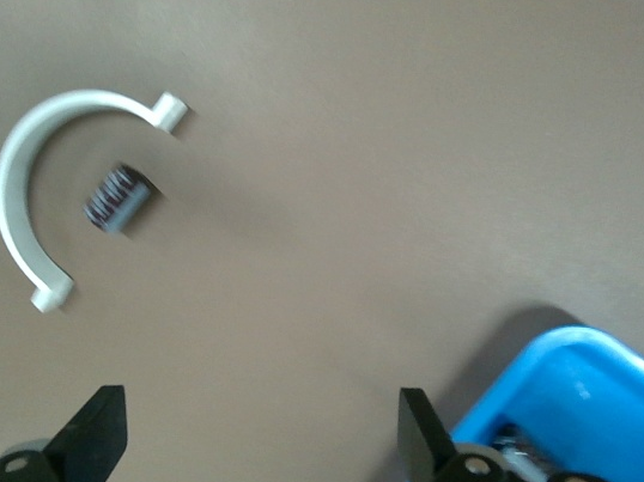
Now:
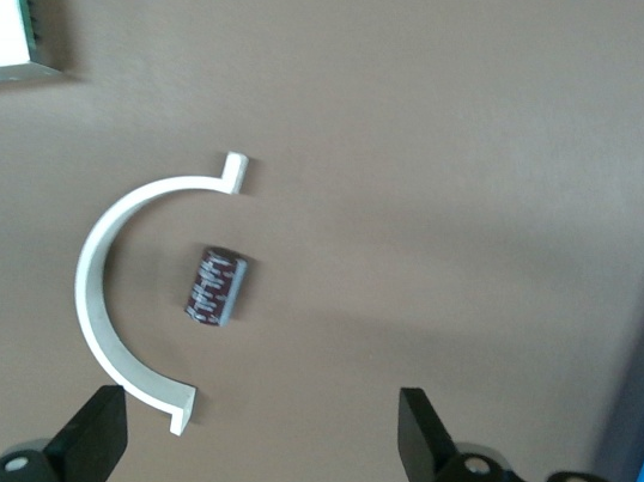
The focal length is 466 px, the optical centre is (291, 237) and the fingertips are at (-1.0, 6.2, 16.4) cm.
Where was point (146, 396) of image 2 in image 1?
[25, 266]
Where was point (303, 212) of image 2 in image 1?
[213, 169]
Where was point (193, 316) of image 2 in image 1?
[87, 215]
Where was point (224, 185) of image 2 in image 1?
[153, 118]
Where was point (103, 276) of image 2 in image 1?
[33, 156]
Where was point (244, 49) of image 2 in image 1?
[218, 15]
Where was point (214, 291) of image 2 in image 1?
[112, 202]
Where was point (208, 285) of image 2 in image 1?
[109, 194]
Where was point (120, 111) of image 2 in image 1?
[99, 24]
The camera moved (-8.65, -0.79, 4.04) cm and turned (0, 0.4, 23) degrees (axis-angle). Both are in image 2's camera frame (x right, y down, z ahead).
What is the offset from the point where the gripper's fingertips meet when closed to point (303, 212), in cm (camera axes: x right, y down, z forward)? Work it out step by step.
In image 1: (213, 169)
Lens distortion: small
Without the rotation = (213, 169) rotated by (0, -0.4, -23) degrees = (189, 205)
Disparity in x = 189 - 303 = -114 px
Pixels from centre = 189 - 291 = -102 px
Depth = (focal length * move right - pixels from centre * move ahead) / disparity = (466 * (-8.65) - (-102) * 4.04) / (-114) = (-4030.9 - (-412.08)) / (-114) = -3618.82 / (-114) = 31.7 cm
Right of the camera = (x - centre x) * depth / focal length = (303 - 291) * 31.7 / 466 = 0.8 cm
Down from the camera = (y - centre y) * depth / focal length = (212 - 237) * 31.7 / 466 = -1.7 cm
Offset = (right, down, depth) - fingertips = (0.8, -1.7, 31.7) - (-1.0, 6.2, 16.4) = (1.8, -7.9, 15.3) cm
Would the fingertips close on that exact spot? no
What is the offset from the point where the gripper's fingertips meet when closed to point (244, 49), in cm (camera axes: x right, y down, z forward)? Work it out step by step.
In image 1: (218, 15)
Lens distortion: small
Without the rotation = (218, 15) rotated by (0, -0.4, -23) degrees = (134, 62)
Disparity in x = 134 - 244 = -110 px
Pixels from centre = 134 - 291 = -157 px
Depth = (focal length * move right - pixels from centre * move ahead) / disparity = (466 * (-8.65) - (-157) * 4.04) / (-110) = (-4030.9 - (-634.28)) / (-110) = -3396.62 / (-110) = 30.9 cm
Right of the camera = (x - centre x) * depth / focal length = (244 - 291) * 30.9 / 466 = -3.1 cm
Down from the camera = (y - centre y) * depth / focal length = (49 - 237) * 30.9 / 466 = -12.5 cm
Offset = (right, down, depth) - fingertips = (-3.1, -12.5, 30.9) - (-1.0, 6.2, 16.4) = (-2.1, -18.7, 14.5) cm
Would the fingertips close on that exact spot? no
